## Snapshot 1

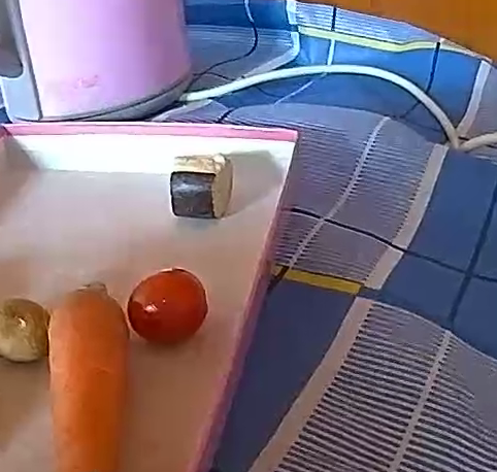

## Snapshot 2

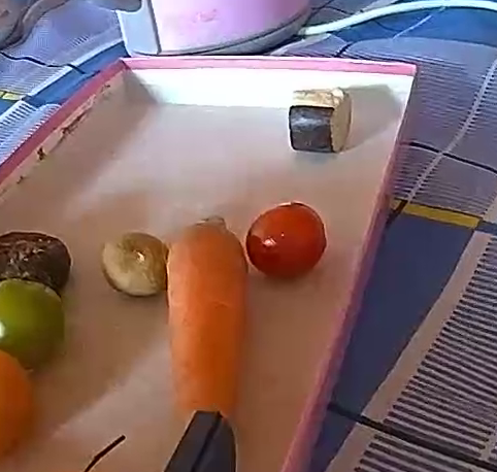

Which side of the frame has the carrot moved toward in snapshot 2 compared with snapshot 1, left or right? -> right
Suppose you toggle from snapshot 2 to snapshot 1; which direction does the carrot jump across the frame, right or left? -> left
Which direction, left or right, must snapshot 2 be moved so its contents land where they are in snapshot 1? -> left
